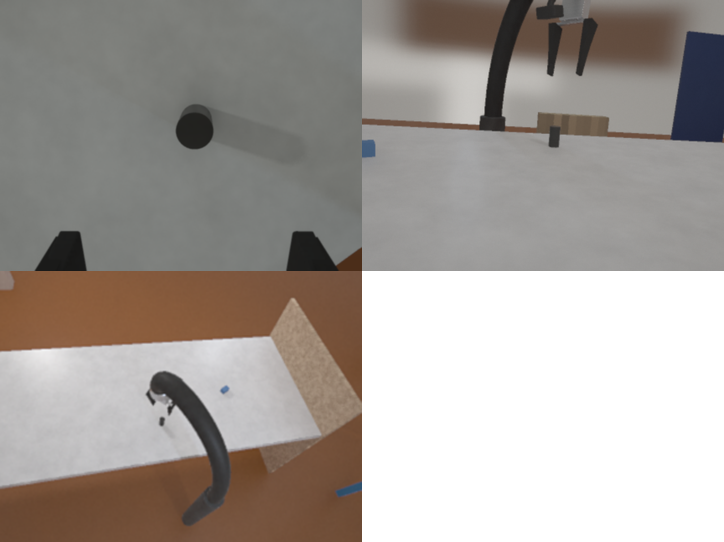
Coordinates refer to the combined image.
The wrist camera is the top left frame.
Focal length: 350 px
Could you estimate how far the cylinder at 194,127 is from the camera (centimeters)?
23.3
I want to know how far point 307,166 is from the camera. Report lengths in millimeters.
284
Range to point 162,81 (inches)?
10.9
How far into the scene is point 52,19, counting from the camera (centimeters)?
27.3
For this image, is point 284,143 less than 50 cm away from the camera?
yes
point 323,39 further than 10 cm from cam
yes
